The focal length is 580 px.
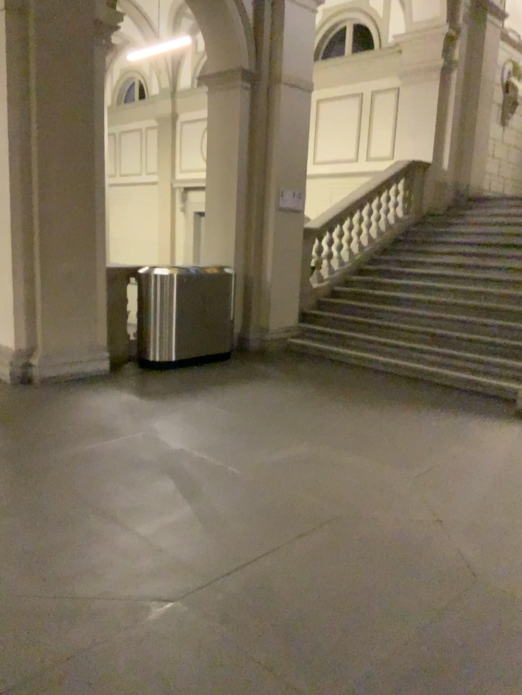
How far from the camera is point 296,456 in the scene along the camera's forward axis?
370 cm

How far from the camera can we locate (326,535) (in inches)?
107

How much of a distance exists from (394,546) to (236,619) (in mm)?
897

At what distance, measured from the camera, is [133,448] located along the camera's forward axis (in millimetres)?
3695

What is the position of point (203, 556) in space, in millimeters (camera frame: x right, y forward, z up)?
(-242, 2502, -936)

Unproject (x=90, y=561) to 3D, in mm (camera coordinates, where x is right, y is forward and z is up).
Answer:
(-709, 2414, -926)

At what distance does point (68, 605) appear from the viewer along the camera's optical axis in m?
2.13

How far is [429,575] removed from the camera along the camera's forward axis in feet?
7.99

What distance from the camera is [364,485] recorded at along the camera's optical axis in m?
3.30

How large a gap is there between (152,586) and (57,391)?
2.94m

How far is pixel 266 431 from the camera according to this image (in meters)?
4.12

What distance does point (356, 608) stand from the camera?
86.2 inches

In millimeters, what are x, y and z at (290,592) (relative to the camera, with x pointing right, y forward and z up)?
(121, 2271, -988)

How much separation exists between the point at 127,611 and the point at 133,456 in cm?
150

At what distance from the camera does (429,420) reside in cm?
448

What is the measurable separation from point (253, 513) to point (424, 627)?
1044 mm

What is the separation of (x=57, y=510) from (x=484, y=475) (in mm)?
2434
